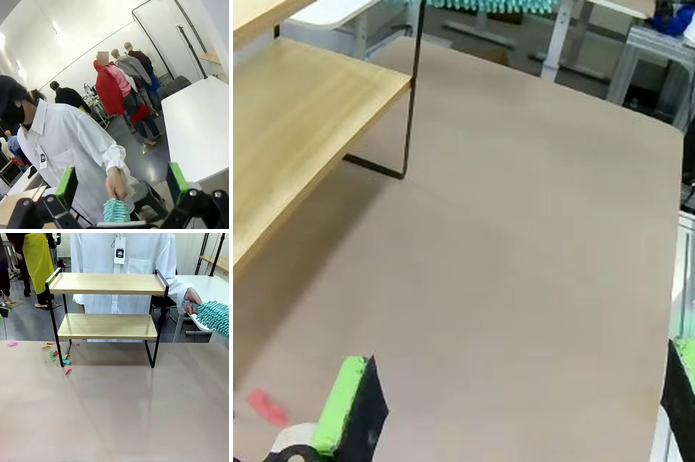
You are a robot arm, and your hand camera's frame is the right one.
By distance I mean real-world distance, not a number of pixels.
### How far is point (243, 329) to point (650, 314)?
Approx. 47.3 centimeters.

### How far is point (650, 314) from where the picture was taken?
Approx. 61.8 centimeters.

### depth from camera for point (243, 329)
Approx. 52.7 centimeters.

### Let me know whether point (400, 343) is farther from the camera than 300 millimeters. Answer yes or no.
Yes.

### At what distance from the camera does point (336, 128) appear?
Approx. 52.2 centimeters.

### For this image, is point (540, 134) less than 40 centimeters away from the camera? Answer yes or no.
No.

